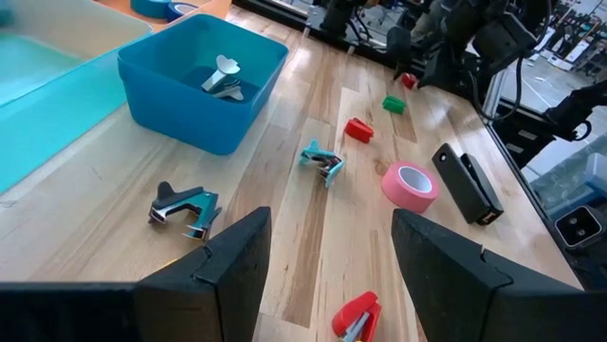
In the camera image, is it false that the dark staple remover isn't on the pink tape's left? yes
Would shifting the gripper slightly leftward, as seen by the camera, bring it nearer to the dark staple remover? yes
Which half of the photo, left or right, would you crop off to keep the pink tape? left
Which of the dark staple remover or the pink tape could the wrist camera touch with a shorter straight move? the dark staple remover
